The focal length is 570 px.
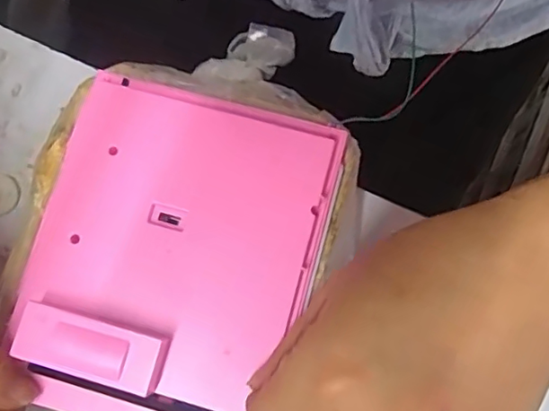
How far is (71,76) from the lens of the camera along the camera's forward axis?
0.34 m

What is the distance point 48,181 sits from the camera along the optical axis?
279 mm

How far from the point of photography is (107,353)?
9.13 inches

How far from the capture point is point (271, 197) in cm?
26.4

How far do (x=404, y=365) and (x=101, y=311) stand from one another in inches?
5.56

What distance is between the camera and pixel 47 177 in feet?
0.91

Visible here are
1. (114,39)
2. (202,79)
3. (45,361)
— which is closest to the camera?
(45,361)

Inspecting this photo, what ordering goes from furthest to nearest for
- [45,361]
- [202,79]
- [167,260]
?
[202,79] > [167,260] > [45,361]

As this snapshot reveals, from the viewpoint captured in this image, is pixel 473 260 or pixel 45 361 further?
pixel 45 361

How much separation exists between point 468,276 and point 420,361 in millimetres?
32

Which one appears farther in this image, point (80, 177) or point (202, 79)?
point (202, 79)

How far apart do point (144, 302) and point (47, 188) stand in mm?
80

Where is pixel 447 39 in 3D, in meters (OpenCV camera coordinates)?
(0.116, -0.111, 0.389)

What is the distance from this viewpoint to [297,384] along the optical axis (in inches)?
7.00

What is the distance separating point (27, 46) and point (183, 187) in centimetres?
15.9

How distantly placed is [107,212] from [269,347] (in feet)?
0.31

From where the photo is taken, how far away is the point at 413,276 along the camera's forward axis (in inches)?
7.24

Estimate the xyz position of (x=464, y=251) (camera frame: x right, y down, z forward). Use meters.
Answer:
(0.062, 0.015, 0.189)

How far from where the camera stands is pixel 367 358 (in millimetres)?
166

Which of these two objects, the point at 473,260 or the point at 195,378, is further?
the point at 195,378

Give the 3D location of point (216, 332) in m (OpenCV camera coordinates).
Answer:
(-0.025, 0.056, 0.250)

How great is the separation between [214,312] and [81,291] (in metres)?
0.06

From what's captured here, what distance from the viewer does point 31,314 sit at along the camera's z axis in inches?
9.26
